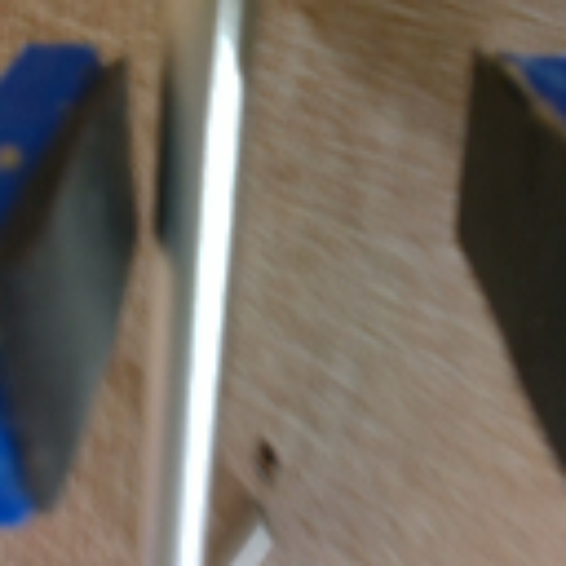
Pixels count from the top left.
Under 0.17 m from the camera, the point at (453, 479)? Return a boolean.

false

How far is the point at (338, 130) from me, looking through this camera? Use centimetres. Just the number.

23.4

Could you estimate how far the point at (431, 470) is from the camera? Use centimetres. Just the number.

25.4

